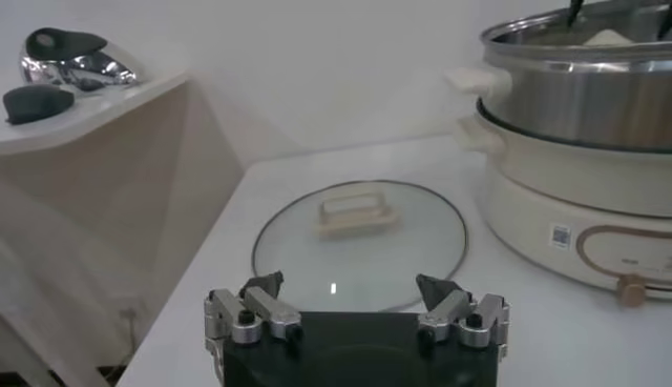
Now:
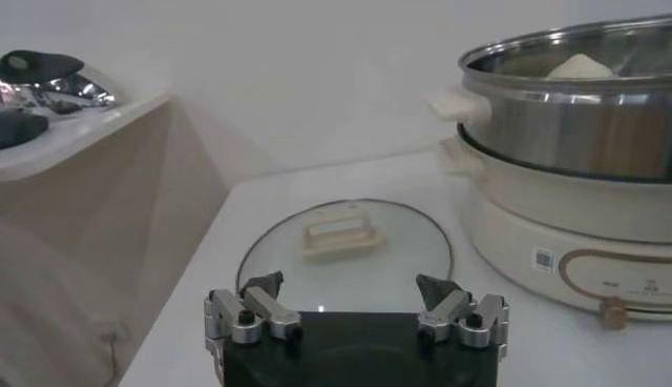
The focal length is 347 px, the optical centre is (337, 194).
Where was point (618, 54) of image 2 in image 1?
[648, 30]
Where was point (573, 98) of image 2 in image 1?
[600, 67]
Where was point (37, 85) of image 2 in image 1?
[62, 62]
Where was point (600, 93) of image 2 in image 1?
[628, 60]
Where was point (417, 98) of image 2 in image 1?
[435, 80]
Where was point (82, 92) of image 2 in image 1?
[105, 69]
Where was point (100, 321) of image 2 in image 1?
[119, 297]
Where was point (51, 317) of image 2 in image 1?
[74, 291]
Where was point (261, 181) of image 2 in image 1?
[277, 162]
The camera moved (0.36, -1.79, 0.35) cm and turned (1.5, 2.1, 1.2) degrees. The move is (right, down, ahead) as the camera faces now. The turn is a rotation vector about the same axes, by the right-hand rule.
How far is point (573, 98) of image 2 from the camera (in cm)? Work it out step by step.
In image 1: (600, 67)
Lens distortion: small
Without the rotation = (600, 67) rotated by (-1.5, -2.1, -1.2) degrees = (576, 75)
Parallax in y = 75 - 98 = -23 px
Pixels from centre = 75 - 194 = -119 px
Depth = (focal length * move down - pixels from centre * move ahead) / parallax = (347 * (-1.79) - (-119) * 0.35) / (-23) = (-621.13 - (-41.65)) / (-23) = -579.48 / (-23) = 25.2 cm
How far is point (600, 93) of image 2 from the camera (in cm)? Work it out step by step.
In image 1: (628, 60)
Lens distortion: small
Without the rotation = (628, 60) rotated by (-1.5, -2.1, -1.2) degrees = (602, 68)
Parallax in y = 68 - 93 = -25 px
Pixels from centre = 68 - 194 = -126 px
Depth = (focal length * move down - pixels from centre * move ahead) / parallax = (347 * (-1.79) - (-126) * 0.35) / (-25) = (-621.13 - (-44.1)) / (-25) = -577.03 / (-25) = 23.1 cm
